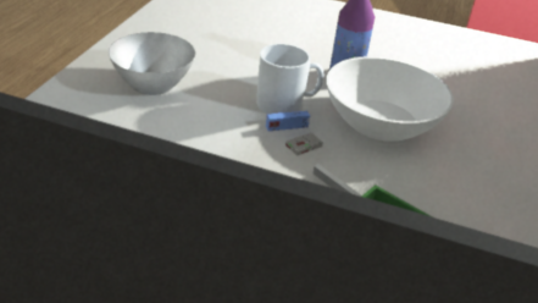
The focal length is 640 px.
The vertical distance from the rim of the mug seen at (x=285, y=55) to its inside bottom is 10.0 cm.
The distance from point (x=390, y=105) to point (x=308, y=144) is 22.9 cm.
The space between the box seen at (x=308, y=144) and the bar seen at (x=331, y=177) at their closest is 4.8 cm.
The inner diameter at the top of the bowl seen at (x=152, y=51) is 15.6 cm.
